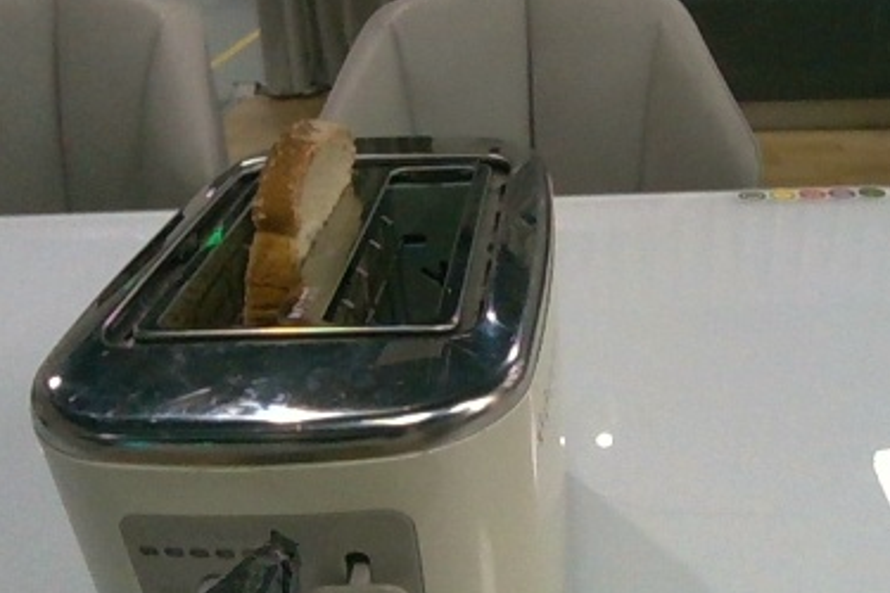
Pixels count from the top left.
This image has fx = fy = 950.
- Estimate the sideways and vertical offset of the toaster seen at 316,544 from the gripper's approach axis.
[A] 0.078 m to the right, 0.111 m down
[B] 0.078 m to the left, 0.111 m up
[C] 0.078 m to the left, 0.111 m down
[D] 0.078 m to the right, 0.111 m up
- [C]
